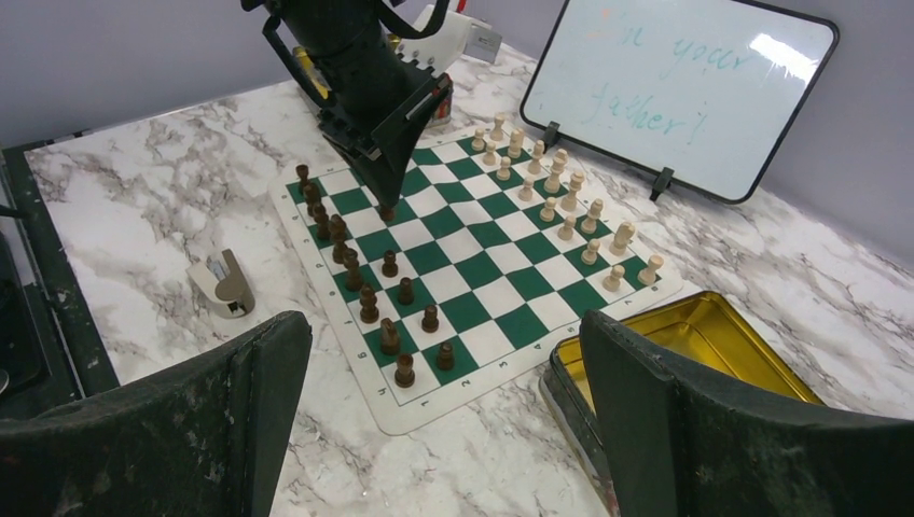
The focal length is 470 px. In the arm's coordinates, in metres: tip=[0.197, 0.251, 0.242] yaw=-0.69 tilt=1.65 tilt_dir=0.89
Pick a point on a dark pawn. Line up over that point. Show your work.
Dark pawn: pixel (445, 350)
Going straight down, the gripper lands: below the picture
Offset right in the picture ≈ 0.012 m
Offset up in the picture ≈ 0.121 m
Picture right, in the arm's axes = (cos(yaw), sin(yaw)) = (cos(-0.69), sin(-0.69)) = (0.771, -0.637)
Picture up, in the arm's axes = (-sin(yaw), cos(yaw)) = (0.637, 0.771)
Move = offset right × picture right + offset up × picture up = 0.012 × (0.771, -0.637) + 0.121 × (0.637, 0.771) = (0.086, 0.086) m
Target = tip + move = (0.197, 0.251) + (0.086, 0.086) = (0.283, 0.337) m
Distance to move = √(0.086² + 0.086²) = 0.122 m
Lined up before moving (within 0.02 m)? 0.122 ≥ 0.02, so no
